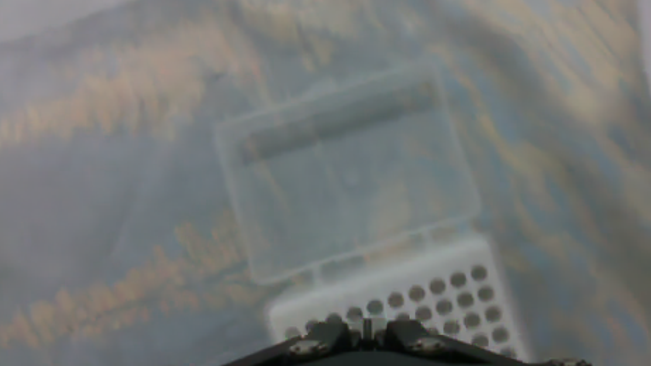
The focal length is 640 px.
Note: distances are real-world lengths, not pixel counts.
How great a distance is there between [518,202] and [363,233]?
9.0 centimetres

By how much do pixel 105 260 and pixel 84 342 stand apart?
0.048 m

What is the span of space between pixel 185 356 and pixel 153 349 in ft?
0.062

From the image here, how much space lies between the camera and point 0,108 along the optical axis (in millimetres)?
385

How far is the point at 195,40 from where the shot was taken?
37.2 centimetres

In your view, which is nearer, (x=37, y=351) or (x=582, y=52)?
(x=582, y=52)

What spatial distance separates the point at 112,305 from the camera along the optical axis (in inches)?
14.98

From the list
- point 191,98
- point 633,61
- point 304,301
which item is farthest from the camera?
point 191,98

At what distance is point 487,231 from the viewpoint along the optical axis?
0.357m

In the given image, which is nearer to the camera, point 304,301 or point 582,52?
point 304,301

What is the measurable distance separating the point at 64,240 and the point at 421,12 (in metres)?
0.243

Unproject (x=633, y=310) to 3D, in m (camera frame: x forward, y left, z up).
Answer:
(0.349, -0.172, -0.071)

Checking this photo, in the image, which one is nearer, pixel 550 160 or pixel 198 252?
pixel 550 160

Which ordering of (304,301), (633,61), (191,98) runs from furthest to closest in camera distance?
1. (191,98)
2. (633,61)
3. (304,301)

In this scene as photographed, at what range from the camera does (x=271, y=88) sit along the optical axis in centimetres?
36.7

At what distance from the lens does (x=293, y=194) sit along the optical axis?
0.368m

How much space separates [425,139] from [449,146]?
0.047 feet

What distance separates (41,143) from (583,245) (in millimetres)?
314

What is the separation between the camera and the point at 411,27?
1.173 ft

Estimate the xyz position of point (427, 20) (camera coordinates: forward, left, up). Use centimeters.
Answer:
(35.6, -5.8, 9.2)

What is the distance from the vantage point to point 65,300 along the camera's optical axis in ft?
1.258

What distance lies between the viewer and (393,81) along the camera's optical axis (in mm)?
360

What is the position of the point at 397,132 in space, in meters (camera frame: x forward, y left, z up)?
(0.360, -0.041, 0.029)
